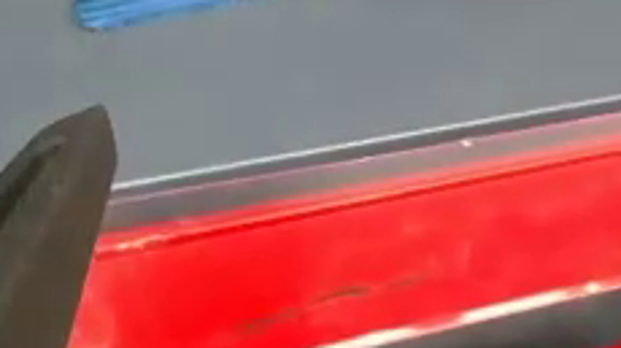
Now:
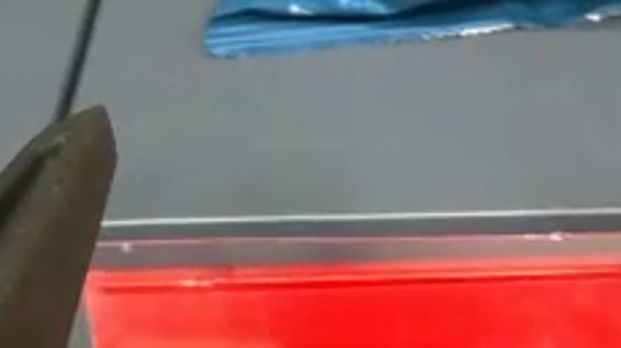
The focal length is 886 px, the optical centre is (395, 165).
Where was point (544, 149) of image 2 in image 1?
[432, 72]
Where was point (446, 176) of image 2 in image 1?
[350, 108]
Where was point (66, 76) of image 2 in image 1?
out of view
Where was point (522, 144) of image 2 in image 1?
[412, 70]
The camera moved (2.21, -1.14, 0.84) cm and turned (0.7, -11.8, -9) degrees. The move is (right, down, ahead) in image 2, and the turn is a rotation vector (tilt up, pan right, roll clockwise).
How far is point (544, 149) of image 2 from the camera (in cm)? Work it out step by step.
Same point in image 1: (432, 72)
Lens distortion: small
Corrected for the turn = (432, 72) rotated by (-0.7, 11.8, 9) degrees = (632, 102)
Parallax in x = 632 − 544 = 88 px
Pixels from centre = 632 − 395 = 237 px
Depth = (focal length × move right − pixels from centre × move ahead) / parallax = (886 × 2.21 − 237 × 0.84) / 88 = (1958.06 − 199.08) / 88 = 1758.98 / 88 = 20.0 cm
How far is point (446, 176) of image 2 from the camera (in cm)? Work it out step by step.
Same point in image 1: (350, 108)
Lens distortion: small
Corrected for the turn = (350, 108) rotated by (-0.7, 11.8, 9) degrees = (542, 126)
Parallax in x = 542 − 446 = 96 px
Pixels from centre = 542 − 395 = 147 px
Depth = (focal length × move right − pixels from centre × move ahead) / parallax = (886 × 2.21 − 147 × 0.84) / 96 = (1958.06 − 123.48) / 96 = 1834.58 / 96 = 19.1 cm
